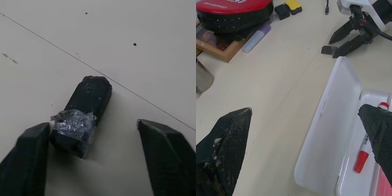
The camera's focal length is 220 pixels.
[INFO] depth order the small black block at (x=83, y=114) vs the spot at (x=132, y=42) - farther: spot at (x=132, y=42)
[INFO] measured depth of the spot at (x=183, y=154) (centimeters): 7.1
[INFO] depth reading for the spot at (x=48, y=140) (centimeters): 9.8
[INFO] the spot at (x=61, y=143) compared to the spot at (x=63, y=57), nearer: spot at (x=61, y=143)
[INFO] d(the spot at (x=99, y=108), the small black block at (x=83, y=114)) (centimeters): 0.9
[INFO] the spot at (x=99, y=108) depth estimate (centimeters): 9.9
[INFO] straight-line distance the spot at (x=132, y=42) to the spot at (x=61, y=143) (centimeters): 7.7
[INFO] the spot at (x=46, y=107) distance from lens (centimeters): 10.5
